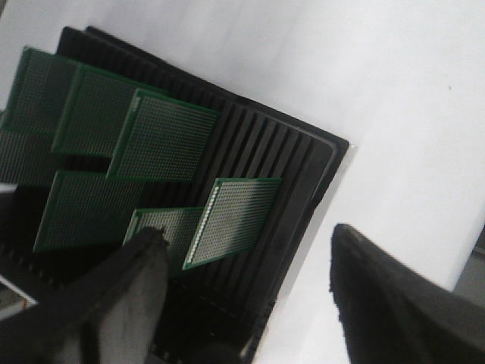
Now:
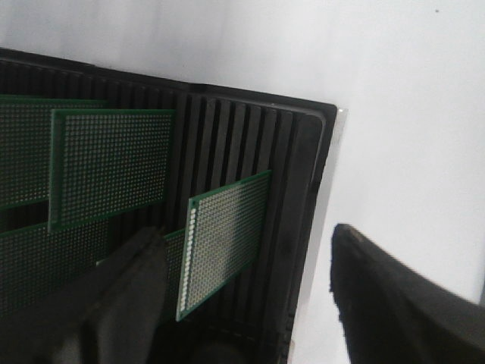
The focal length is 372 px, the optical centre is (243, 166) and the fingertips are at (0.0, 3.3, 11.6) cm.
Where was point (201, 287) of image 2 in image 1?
[206, 251]
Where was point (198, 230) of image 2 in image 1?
[215, 204]
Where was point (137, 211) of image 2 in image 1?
[169, 184]
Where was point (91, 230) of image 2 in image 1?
[132, 188]
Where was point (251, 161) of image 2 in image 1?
[269, 168]
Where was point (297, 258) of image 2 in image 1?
[286, 256]
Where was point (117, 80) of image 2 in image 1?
[182, 78]
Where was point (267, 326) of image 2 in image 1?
[248, 307]
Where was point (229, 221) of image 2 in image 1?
[240, 207]
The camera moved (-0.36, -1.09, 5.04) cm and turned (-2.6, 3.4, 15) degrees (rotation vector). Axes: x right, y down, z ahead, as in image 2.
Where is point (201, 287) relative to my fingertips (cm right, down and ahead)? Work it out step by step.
In image 1: (206, 251)
Lens distortion: small
Corrected for the turn = (206, 251) rotated by (2.6, -3.4, -15) degrees = (205, 244)
Shift in y = 244 − 287 = -43 px
Pixels from centre = 244 − 166 = 78 px
Depth = (focal length × move down − pixels from centre × move ahead) / shift = (372 × (-1.09) − 78 × 5.04) / (-43) = (-405.48 − 393.12) / (-43) = -798.6 / (-43) = 18.6 cm
Right of the camera = (x − centre x) × depth / focal length = (201 − 243) × 18.6 / 372 = -2.1 cm
Down from the camera = (y − centre y) × depth / focal length = (287 − 166) × 18.6 / 372 = 6.1 cm
From the fingertips = (right, down, depth) − fingertips = (-2.1, 6.1, 18.6) − (0.0, 3.3, 11.6) = (-2.1, 2.8, 7.0) cm
Would the fingertips close on that exact spot? no
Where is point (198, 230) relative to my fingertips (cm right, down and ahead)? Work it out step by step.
In image 1: (215, 204)
Lens distortion: small
Corrected for the turn = (215, 204) rotated by (2.6, -3.4, -15) degrees = (202, 196)
Shift in y = 196 − 230 = -34 px
Pixels from centre = 196 − 166 = 30 px
Depth = (focal length × move down − pixels from centre × move ahead) / shift = (372 × (-1.09) − 30 × 5.04) / (-34) = (-405.48 − 151.2) / (-34) = -556.68 / (-34) = 16.4 cm
Right of the camera = (x − centre x) × depth / focal length = (198 − 243) × 16.4 / 372 = -2.0 cm
Down from the camera = (y − centre y) × depth / focal length = (230 − 166) × 16.4 / 372 = 2.8 cm
From the fingertips = (right, down, depth) − fingertips = (-2.0, 2.8, 16.4) − (0.0, 3.3, 11.6) = (-2.0, -0.5, 4.8) cm
Would the fingertips close on that exact spot? no
